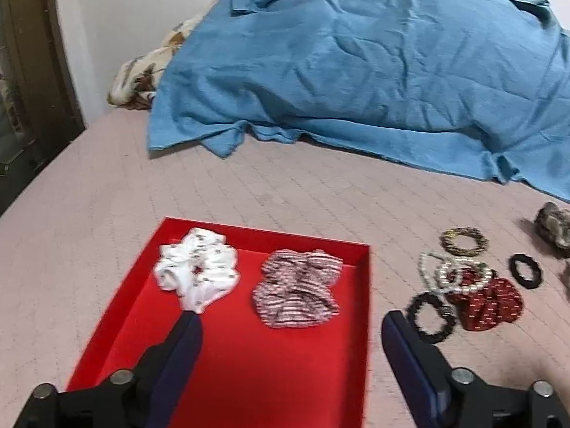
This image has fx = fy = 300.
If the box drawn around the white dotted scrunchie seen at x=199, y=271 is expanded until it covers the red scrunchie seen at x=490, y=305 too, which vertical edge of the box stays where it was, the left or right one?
left

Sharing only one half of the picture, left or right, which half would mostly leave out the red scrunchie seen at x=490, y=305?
left

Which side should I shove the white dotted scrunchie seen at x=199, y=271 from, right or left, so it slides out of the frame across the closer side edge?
right

